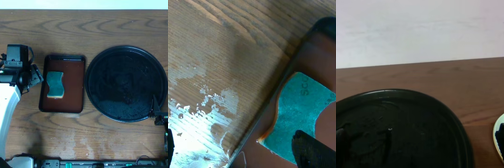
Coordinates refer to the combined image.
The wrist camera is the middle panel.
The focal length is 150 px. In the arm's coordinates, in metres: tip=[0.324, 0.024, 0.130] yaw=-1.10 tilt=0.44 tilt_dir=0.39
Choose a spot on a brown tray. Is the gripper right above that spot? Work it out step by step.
Brown tray: pixel (232, 156)
Where the gripper would land: (229, 104)
Offset right in the picture ≈ 0.005 m
Offset up in the picture ≈ -0.085 m
Picture right, in the arm's axes = (cos(yaw), sin(yaw)) = (cos(-1.10), sin(-1.10)) = (0.454, -0.891)
Picture up, in the arm's axes = (-sin(yaw), cos(yaw)) = (0.891, 0.454)
Move = offset right * picture right + offset up * picture up = 0.005 * (0.454, -0.891) + (-0.085) * (0.891, 0.454) = (-0.073, -0.043) m
Goal = tip + move = (0.324, 0.024) + (-0.073, -0.043) = (0.251, -0.019) m
Length of the move = sqrt((-0.073)^2 + (-0.043)^2) = 0.085 m
Lined up (within 0.02 m)? 0.085 >= 0.02, so no
